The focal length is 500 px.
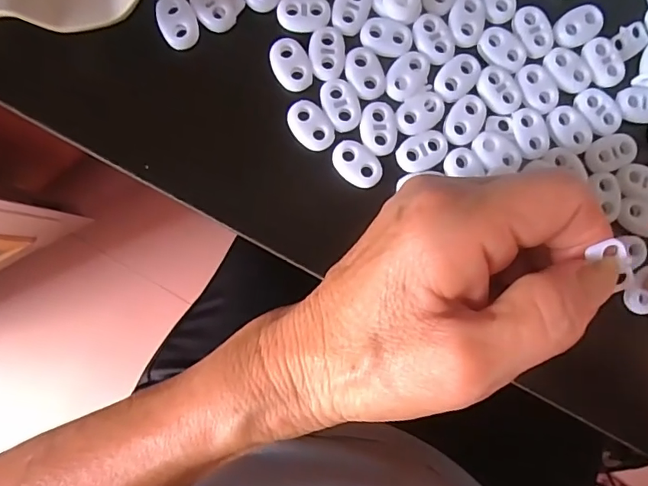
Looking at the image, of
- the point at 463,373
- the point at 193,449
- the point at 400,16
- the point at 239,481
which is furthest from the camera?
the point at 239,481

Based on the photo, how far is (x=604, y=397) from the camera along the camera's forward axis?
0.219 meters

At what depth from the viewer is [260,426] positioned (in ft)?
0.553

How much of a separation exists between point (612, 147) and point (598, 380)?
0.104 metres

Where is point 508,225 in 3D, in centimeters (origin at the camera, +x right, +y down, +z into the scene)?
(5.3, -0.5, 14.1)

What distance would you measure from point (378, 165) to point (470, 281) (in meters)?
0.084

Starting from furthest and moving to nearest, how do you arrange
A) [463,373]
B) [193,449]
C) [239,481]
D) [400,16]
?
1. [239,481]
2. [400,16]
3. [193,449]
4. [463,373]

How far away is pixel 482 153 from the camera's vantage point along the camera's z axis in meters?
0.215

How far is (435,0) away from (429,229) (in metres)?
0.128

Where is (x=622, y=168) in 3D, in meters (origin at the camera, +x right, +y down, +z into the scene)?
(0.132, -0.033, 0.217)

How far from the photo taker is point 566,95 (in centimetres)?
22.1

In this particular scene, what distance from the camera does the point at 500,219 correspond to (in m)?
0.141

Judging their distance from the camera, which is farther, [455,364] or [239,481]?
[239,481]

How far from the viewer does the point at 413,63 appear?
216 mm

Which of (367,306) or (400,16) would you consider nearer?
(367,306)

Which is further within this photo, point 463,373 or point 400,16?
point 400,16

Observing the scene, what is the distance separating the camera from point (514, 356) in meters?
0.137

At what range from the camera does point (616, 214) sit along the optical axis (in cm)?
21.4

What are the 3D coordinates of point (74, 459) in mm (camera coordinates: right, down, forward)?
(-89, 78, 181)

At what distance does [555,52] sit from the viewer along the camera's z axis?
0.715ft

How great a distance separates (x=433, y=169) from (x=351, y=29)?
0.071 m

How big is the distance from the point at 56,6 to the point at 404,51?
5.53 inches

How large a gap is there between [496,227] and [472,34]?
118mm
